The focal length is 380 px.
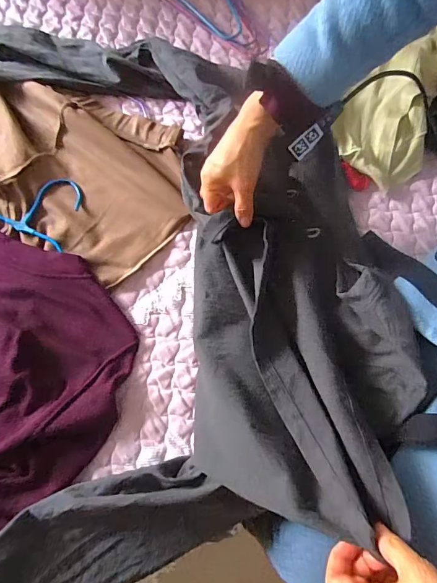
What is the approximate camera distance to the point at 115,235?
0.51m

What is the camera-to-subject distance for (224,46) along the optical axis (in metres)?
0.59

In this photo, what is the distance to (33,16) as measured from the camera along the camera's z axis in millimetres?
626

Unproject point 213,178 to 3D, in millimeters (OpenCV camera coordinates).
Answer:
(0, -123, 407)

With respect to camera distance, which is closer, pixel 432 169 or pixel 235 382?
pixel 235 382

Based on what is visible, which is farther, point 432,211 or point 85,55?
point 85,55

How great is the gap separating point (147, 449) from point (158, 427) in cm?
2.5

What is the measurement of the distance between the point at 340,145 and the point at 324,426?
35.7 cm

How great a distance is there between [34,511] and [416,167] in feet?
2.00

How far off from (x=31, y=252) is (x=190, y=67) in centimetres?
32.0

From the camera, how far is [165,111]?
563mm

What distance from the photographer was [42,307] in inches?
19.74

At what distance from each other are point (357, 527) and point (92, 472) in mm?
286

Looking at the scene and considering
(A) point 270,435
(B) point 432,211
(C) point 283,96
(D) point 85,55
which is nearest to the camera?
(C) point 283,96

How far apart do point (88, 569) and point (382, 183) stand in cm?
56.3

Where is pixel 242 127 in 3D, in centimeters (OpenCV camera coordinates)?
(2.8, -16.1, 36.6)

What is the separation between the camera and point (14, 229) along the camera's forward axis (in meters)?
0.52

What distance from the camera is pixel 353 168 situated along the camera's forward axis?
494 mm

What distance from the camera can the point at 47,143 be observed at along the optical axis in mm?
556

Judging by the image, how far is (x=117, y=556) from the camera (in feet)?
1.35

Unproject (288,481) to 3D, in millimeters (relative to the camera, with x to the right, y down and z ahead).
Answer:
(66, 170, 333)

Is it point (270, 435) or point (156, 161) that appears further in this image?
point (156, 161)

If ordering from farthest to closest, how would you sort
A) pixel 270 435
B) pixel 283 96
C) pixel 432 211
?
1. pixel 432 211
2. pixel 270 435
3. pixel 283 96
